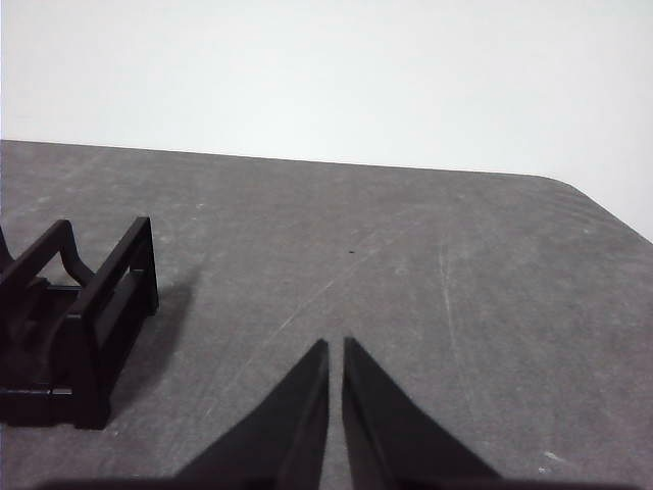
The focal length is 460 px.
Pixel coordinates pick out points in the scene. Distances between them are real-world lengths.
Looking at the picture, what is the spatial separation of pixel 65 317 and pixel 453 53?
0.611m

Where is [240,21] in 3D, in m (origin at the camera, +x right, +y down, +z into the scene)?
(-0.128, -0.302, 0.629)

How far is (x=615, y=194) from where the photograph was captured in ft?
2.534

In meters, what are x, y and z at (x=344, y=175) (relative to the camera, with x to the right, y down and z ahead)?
(0.014, -0.102, 0.683)

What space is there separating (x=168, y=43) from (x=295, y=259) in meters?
0.396

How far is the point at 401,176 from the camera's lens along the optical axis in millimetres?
703

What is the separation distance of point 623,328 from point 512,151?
40.0 cm

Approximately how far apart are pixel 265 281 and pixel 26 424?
7.91 inches

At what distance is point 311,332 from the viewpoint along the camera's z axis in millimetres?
353

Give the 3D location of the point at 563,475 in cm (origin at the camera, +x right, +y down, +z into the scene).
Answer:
(13.0, 13.1, 26.2)

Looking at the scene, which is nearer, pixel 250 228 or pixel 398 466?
pixel 398 466

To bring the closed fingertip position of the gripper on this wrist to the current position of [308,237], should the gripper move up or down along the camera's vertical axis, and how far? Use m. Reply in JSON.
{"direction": "up", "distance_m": 0.036}

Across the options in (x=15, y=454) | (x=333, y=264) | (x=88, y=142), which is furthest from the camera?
(x=88, y=142)

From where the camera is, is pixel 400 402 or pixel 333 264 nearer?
pixel 400 402

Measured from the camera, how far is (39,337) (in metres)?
0.288

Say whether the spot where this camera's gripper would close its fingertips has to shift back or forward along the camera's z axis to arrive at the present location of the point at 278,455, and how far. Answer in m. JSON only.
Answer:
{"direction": "back", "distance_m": 0.052}

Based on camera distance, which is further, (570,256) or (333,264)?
(570,256)

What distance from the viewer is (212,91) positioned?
26.33 inches

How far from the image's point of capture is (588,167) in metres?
0.749

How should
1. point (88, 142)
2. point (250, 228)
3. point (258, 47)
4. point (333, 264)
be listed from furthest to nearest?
point (88, 142)
point (258, 47)
point (250, 228)
point (333, 264)

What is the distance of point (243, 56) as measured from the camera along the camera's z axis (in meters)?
0.649

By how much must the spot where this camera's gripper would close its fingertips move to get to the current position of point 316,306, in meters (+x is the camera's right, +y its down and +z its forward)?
(-0.016, 0.023, 0.259)

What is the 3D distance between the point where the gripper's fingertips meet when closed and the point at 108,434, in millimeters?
202

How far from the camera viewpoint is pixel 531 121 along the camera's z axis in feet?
2.331

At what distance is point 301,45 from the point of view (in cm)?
64.6

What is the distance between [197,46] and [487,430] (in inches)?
23.57

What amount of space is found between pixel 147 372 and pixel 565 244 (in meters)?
0.465
